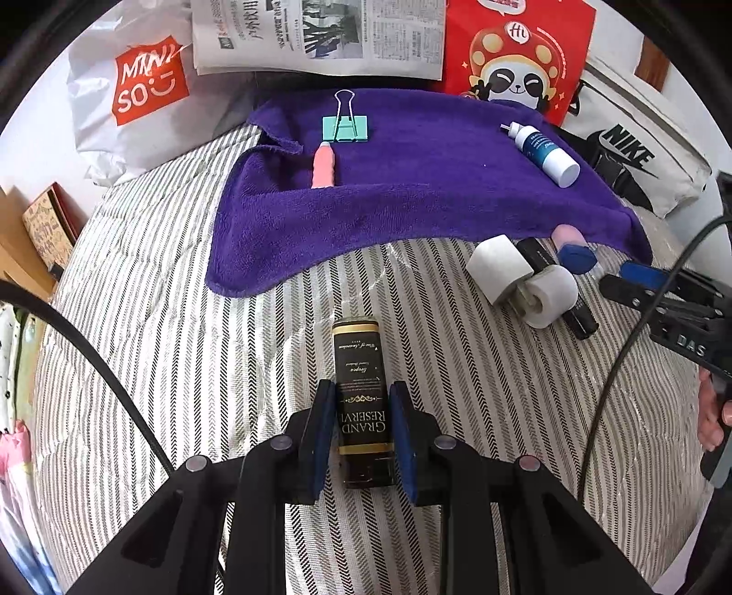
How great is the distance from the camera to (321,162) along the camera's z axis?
0.615 feet

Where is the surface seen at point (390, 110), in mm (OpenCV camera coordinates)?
(33, -229, 248)

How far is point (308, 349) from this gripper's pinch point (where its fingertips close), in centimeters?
3.2

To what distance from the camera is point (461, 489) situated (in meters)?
0.06

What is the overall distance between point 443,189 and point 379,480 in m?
0.15

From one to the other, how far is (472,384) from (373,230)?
0.10 meters

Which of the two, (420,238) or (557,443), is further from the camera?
(420,238)

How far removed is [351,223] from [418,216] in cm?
4.0

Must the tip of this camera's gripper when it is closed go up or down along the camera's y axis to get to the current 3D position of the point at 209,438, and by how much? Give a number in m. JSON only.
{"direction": "down", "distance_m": 0.024}

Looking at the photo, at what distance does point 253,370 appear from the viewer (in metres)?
0.13

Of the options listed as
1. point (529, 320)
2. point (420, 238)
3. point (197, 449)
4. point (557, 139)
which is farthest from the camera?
point (557, 139)

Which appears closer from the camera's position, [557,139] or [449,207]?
[449,207]

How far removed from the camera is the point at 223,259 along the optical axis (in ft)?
0.48

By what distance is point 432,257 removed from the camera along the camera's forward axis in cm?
16.4

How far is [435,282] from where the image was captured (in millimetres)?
157

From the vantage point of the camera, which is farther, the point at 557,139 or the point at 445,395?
the point at 557,139

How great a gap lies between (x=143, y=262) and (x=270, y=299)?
4.81 inches

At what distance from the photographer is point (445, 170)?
0.675ft

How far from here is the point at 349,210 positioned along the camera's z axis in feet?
0.48

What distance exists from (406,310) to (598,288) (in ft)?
0.54

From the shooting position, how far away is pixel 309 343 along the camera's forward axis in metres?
0.14

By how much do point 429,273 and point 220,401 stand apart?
5.26 inches

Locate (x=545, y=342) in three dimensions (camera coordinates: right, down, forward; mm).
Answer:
(109, 15, 140)

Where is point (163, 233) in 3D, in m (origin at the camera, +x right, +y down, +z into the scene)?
(-0.159, -0.067, 0.178)

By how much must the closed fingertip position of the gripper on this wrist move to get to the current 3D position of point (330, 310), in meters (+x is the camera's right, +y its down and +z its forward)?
(-0.016, -0.039, 0.017)

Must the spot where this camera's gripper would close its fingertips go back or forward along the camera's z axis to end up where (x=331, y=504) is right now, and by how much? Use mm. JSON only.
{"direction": "back", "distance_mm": 29}

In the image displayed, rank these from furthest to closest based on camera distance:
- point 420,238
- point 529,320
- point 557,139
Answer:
point 557,139
point 420,238
point 529,320
